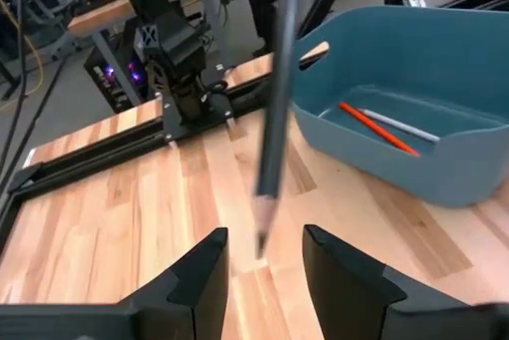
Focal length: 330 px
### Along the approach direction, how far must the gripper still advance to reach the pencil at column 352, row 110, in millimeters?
388 mm.

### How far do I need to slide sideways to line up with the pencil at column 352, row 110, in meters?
Right by 0.163 m.

